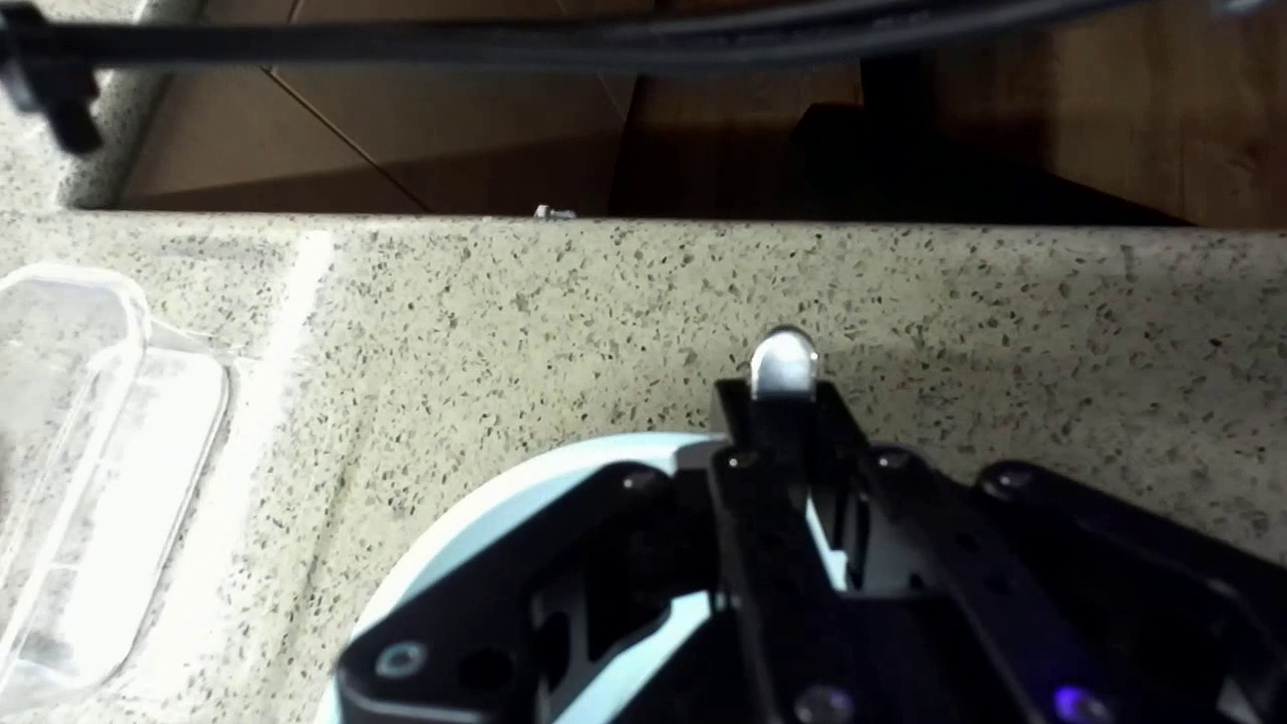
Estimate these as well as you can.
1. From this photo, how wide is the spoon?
1.4 cm
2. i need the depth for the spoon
15.7 cm
